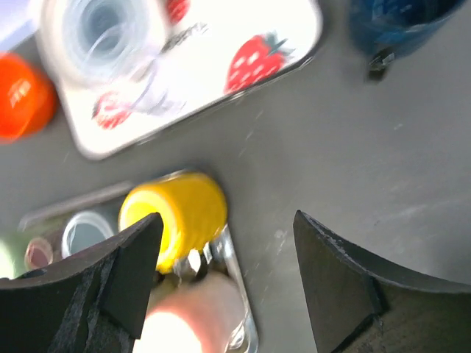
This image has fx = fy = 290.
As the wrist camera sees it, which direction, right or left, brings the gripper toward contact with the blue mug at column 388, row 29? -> Right.
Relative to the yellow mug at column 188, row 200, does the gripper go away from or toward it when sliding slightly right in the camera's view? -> Away from.
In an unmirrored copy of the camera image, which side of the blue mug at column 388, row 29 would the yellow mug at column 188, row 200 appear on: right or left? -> Left.
